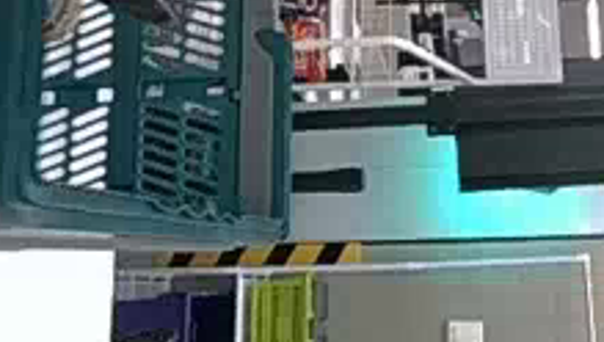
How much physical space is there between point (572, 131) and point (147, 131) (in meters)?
1.174

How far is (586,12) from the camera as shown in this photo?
626.1cm

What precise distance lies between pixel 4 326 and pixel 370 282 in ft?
5.667

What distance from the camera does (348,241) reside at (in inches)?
89.11

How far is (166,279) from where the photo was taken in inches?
87.09

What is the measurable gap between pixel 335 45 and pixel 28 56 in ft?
3.636

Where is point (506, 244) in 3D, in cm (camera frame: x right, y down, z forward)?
(74.5, 26.8, 209.7)

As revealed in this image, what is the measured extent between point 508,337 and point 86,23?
6.085 ft

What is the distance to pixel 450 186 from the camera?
2187 mm

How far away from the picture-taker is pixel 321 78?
159.2cm

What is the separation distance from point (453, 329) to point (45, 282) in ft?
5.618

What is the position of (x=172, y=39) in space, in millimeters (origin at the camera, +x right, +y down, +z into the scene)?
(-108, -114, 547)

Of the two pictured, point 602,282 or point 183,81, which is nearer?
point 183,81

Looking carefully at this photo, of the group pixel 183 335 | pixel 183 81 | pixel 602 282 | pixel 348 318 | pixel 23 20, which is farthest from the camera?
pixel 348 318

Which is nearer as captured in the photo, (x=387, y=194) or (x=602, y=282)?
(x=602, y=282)

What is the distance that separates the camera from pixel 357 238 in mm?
2255

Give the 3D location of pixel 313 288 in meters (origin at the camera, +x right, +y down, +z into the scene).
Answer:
(0.044, 0.379, 1.966)

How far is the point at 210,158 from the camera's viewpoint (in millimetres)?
527

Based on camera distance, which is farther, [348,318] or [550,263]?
[348,318]

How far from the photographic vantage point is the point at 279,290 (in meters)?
1.965

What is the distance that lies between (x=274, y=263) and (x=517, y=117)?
46.43 inches

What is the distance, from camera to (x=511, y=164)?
1.469 metres

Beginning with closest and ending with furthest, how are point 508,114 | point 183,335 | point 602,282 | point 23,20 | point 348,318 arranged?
point 23,20, point 508,114, point 183,335, point 602,282, point 348,318
